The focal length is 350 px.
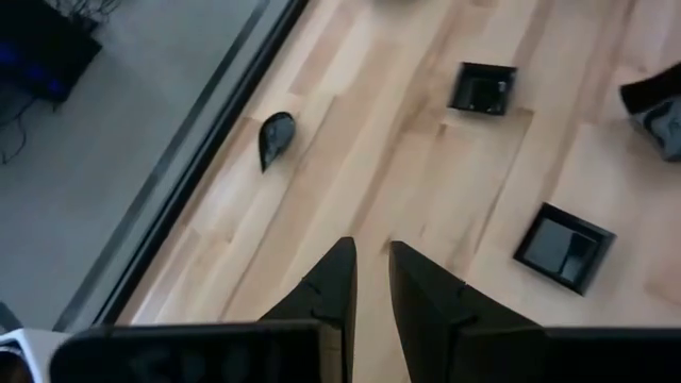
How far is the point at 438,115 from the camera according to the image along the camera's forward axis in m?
0.398

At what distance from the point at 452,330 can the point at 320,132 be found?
1.300 feet

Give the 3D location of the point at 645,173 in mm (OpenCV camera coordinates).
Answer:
(278, -19, 314)

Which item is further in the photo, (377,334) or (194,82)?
(194,82)

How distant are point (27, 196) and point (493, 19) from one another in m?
2.529

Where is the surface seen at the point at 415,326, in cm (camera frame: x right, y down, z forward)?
(1.7, 3.1, 8.0)

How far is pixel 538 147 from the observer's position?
35.1 centimetres

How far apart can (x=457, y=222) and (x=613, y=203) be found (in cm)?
13.9

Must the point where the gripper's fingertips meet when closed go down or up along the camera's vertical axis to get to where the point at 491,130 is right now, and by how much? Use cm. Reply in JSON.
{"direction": "up", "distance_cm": 8.9}

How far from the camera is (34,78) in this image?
195.7 centimetres

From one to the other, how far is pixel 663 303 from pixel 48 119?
9.421 ft

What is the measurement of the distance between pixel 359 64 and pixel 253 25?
1698mm

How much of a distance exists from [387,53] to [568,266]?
321 mm

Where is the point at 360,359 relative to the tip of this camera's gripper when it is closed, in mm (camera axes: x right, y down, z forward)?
(6, 141, 226)

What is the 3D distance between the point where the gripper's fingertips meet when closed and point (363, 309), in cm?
26.0

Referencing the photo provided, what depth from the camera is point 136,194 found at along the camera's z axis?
1716mm

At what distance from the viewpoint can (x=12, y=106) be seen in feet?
7.539

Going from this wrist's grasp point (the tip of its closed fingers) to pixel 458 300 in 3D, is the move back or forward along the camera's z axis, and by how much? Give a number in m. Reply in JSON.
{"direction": "back", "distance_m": 0.042}

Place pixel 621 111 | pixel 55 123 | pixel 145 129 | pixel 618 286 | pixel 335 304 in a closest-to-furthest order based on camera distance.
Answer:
pixel 335 304, pixel 618 286, pixel 621 111, pixel 145 129, pixel 55 123

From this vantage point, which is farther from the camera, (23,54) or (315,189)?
(23,54)

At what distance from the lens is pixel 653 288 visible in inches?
11.19

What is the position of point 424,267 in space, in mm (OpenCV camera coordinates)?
(20, 18, 85)

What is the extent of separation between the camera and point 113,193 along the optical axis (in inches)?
69.49

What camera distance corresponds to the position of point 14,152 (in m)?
2.126

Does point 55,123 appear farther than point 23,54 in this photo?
Yes

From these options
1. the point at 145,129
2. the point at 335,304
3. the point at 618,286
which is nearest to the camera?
the point at 335,304

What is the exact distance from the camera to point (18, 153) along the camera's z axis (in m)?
2.111
